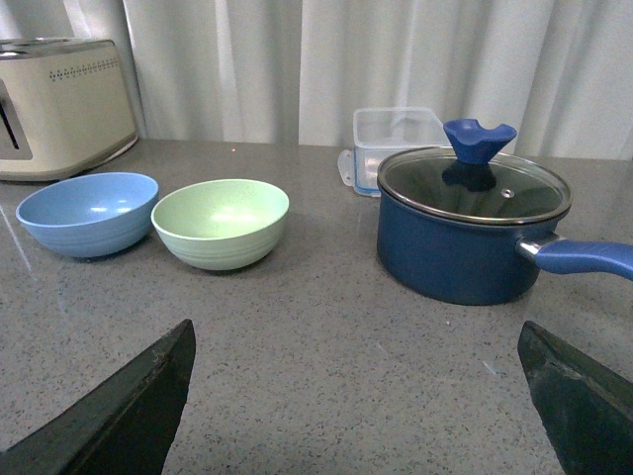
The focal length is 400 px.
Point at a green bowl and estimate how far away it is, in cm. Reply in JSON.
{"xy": [219, 225], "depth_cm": 44.2}
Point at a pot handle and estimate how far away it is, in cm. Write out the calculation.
Pixel: (557, 254)
Opposite edges: (573, 273), (576, 240)
Span in pixels = sqrt((576 - 573)**2 + (273 - 240)**2) = 33 px
True span ~ 2.4 cm
Depth = focal length * true span / span in pixels = 400 * 2.4 / 33 = 29.1 cm
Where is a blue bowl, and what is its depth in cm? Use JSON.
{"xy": [82, 213], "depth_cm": 45.3}
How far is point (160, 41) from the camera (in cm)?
68.1
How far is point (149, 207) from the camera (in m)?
0.406
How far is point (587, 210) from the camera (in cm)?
51.7
